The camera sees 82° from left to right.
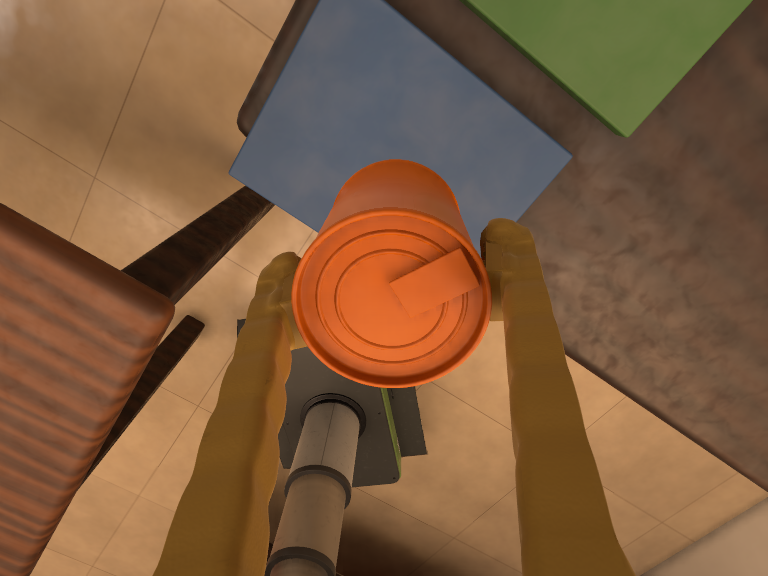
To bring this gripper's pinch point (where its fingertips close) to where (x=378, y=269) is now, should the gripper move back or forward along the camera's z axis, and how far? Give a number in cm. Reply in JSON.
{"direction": "back", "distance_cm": 4.0}

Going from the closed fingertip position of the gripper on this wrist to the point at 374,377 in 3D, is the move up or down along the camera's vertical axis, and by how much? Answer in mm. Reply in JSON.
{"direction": "down", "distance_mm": 39}

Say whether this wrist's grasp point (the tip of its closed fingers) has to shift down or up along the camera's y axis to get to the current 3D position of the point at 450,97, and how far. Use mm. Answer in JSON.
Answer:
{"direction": "up", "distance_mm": 174}

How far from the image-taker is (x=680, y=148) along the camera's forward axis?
457mm

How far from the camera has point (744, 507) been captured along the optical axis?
173.6cm

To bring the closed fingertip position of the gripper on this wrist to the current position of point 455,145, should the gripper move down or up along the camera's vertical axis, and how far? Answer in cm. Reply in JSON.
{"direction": "up", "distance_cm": 13.4}

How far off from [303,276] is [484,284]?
2.17 inches

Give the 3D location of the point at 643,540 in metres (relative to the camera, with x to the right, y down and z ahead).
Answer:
(1.088, 1.059, 1.842)

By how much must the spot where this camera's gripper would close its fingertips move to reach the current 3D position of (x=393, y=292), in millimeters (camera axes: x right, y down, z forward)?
(-1, 10, -36)

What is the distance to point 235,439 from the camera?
8.7 centimetres

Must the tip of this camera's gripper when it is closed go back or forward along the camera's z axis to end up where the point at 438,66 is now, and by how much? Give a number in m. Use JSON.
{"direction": "forward", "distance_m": 0.235}

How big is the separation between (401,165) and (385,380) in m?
0.093

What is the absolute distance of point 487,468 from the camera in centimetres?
170.0

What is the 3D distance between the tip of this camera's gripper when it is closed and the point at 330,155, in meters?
0.307

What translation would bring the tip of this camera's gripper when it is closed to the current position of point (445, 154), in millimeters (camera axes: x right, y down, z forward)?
(58, -126, 269)

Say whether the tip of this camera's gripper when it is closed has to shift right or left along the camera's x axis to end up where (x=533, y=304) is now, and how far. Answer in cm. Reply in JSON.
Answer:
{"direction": "right", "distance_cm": 3.4}

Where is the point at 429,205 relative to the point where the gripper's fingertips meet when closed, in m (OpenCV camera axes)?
(0.010, -0.017, -0.036)

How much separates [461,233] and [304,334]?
5.8 centimetres

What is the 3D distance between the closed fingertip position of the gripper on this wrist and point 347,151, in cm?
30.4

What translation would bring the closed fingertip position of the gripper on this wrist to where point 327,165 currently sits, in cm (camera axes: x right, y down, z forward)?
(-6.2, -11.8, 27.8)
